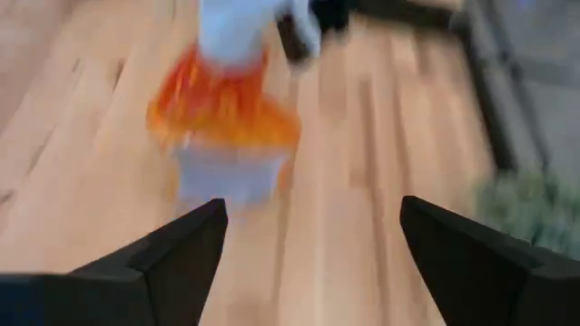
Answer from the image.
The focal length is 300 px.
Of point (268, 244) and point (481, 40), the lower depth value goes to point (268, 244).
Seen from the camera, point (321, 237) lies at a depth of 0.326 metres.
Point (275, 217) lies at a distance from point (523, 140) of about 0.413 metres.
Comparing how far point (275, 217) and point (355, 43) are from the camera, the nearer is point (275, 217).
